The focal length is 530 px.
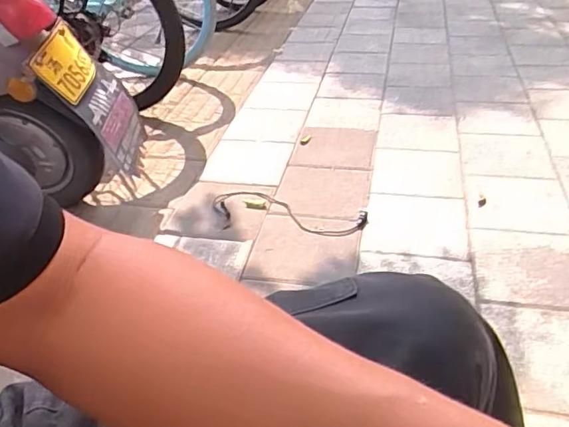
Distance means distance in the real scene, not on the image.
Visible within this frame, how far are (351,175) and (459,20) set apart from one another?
1390mm

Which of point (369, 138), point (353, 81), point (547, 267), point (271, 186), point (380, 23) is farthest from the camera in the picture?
point (380, 23)

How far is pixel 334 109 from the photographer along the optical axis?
5.930 feet

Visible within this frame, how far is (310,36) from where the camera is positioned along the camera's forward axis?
240.0 centimetres

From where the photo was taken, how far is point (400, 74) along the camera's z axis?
1.987 m

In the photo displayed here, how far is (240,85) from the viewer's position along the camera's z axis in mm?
1972

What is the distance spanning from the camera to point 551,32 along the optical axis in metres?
2.243

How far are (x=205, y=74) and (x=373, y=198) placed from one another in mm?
1000

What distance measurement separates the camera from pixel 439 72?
2.036 metres

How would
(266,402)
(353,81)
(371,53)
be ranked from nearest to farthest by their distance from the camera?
1. (266,402)
2. (353,81)
3. (371,53)

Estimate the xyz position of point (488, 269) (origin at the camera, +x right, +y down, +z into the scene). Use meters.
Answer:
(0.432, 0.118, 1.123)

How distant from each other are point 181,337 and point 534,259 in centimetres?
106.7

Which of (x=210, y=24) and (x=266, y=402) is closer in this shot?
(x=266, y=402)

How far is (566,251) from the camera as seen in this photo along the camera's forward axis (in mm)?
1158

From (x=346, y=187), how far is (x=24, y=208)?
3.946ft

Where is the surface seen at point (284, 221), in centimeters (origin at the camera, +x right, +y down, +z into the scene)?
(0.1, 2.1, 131.4)

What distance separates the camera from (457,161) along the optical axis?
57.79 inches

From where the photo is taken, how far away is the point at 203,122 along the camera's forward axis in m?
1.773

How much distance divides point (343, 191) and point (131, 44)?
122.9 cm

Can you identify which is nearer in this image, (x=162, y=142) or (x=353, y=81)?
(x=162, y=142)

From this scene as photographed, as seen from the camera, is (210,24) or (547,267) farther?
(210,24)

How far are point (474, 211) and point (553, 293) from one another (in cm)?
30.5

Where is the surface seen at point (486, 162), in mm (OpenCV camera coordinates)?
(556, -140, 1454)
